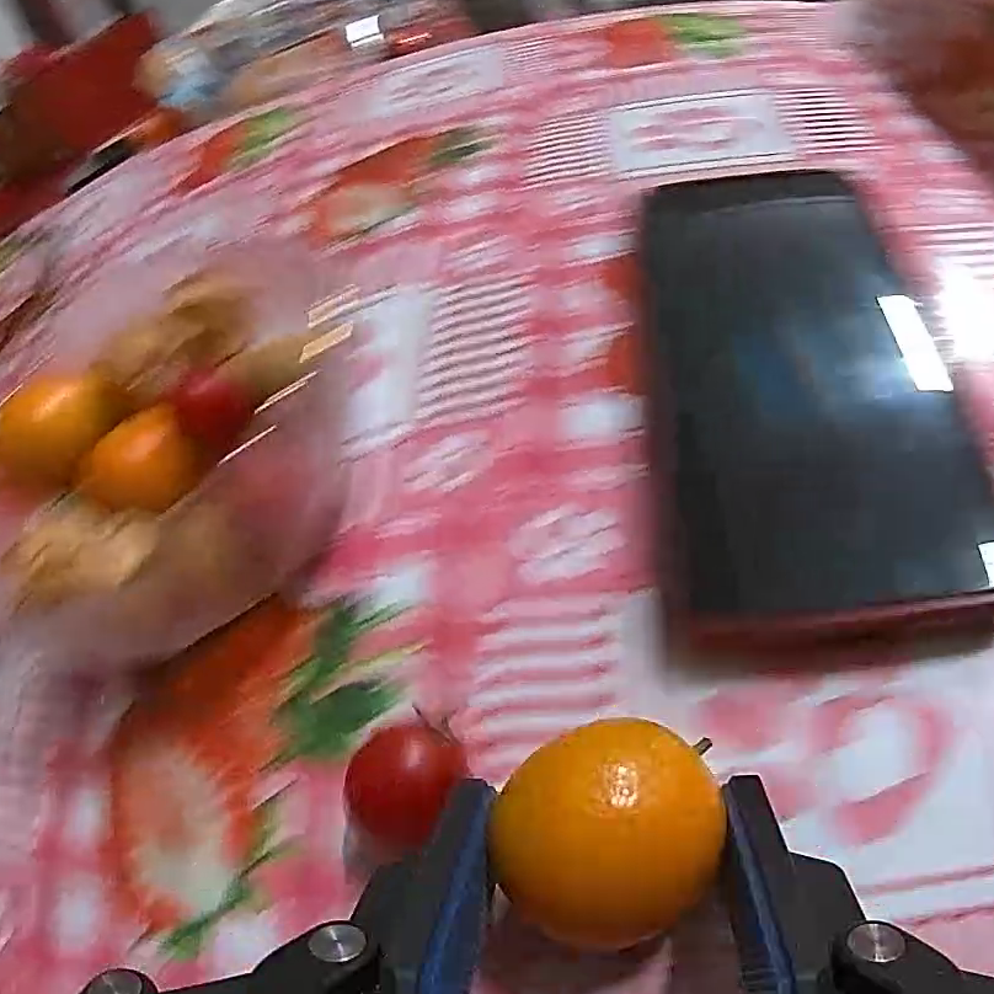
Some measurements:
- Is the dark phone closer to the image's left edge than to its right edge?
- No.
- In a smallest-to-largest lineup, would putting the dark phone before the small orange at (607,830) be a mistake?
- Yes.
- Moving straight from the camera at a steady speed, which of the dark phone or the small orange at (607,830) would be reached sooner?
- The small orange.
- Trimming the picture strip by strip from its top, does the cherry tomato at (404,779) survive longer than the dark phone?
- Yes.
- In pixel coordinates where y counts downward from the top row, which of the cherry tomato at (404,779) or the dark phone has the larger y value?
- The cherry tomato.
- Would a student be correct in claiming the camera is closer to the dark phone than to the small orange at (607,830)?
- No.
